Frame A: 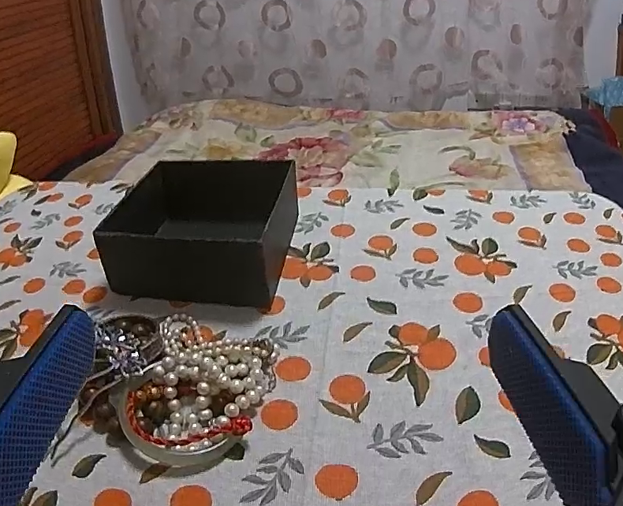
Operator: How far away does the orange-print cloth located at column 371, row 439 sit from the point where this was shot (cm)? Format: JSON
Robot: {"result_cm": 25}
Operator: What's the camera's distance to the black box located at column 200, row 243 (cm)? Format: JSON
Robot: {"result_cm": 31}
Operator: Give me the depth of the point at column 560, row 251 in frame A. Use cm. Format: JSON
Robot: {"result_cm": 36}
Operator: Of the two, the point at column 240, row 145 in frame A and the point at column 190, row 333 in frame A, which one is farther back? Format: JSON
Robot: {"result": "point at column 240, row 145 in frame A"}
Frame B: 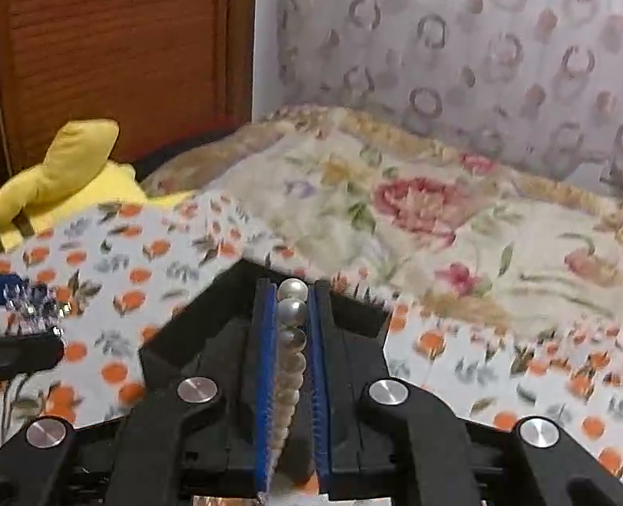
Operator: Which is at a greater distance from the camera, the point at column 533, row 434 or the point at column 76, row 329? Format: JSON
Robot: {"result": "point at column 76, row 329"}
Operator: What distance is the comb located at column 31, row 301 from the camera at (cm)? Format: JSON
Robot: {"result_cm": 21}
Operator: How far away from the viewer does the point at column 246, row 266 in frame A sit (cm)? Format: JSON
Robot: {"result_cm": 32}
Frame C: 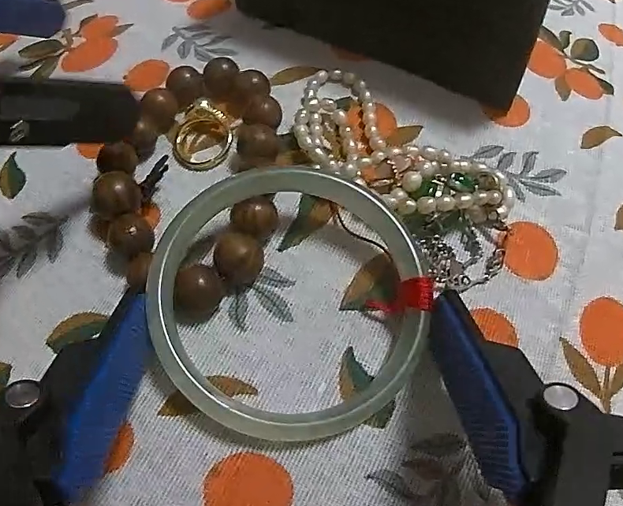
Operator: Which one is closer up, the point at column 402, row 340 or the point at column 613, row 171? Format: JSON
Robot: {"result": "point at column 402, row 340"}
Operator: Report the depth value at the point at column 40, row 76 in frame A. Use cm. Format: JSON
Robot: {"result_cm": 109}
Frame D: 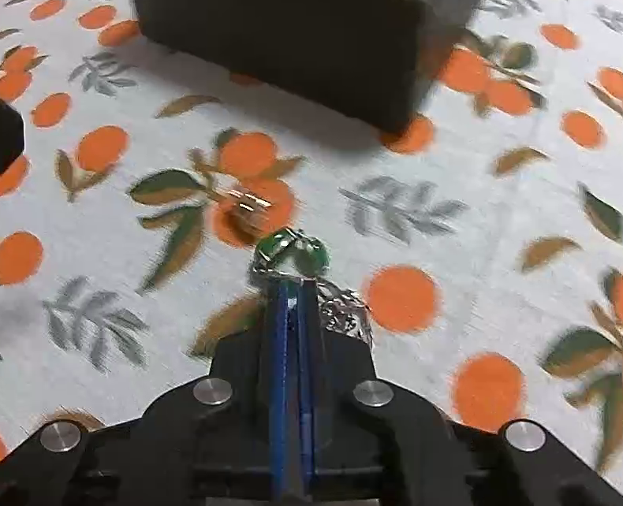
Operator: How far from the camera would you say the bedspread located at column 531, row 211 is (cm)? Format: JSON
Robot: {"result_cm": 15}
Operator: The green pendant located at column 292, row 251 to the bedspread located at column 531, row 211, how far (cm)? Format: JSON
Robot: {"result_cm": 8}
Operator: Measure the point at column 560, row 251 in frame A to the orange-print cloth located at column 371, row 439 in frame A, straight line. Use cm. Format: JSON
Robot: {"result_cm": 23}
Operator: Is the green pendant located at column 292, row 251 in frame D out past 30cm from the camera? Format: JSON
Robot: {"result": false}
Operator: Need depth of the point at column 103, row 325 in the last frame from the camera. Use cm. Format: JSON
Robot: {"result_cm": 13}
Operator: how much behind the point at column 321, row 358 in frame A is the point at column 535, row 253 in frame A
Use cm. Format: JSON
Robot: {"result_cm": 7}
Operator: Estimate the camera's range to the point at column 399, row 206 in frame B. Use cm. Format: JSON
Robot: {"result_cm": 116}
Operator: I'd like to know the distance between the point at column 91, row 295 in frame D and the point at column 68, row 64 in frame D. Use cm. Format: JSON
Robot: {"result_cm": 12}
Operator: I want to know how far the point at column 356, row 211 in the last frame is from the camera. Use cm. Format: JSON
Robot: {"result_cm": 15}
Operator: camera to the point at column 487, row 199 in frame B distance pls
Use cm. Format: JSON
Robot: {"result_cm": 121}
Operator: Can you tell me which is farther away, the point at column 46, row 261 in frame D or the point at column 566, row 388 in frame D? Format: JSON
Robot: {"result": "point at column 46, row 261 in frame D"}
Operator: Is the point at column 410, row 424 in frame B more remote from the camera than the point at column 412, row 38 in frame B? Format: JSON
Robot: {"result": false}
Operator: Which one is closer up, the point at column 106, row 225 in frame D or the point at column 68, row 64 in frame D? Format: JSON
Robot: {"result": "point at column 106, row 225 in frame D"}
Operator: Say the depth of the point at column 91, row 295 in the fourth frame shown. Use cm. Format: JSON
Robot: {"result_cm": 14}
